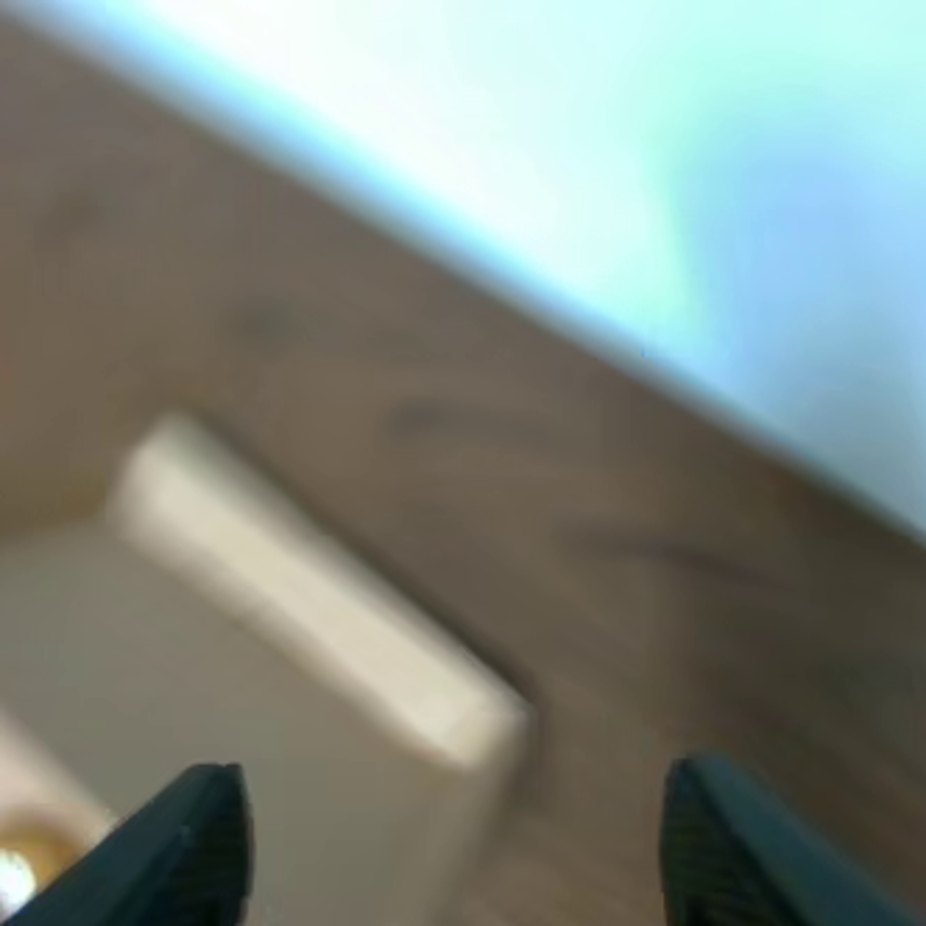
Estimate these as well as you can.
Question: If this photo were printed mirror-reversed across a two-page spread, which page would the box at 112,601 be on, right or left?
Answer: Right.

Question: Moving sideways at a steady speed, the box at 112,601 would exit the picture quickest by heading which way, left or right?
Answer: Left.

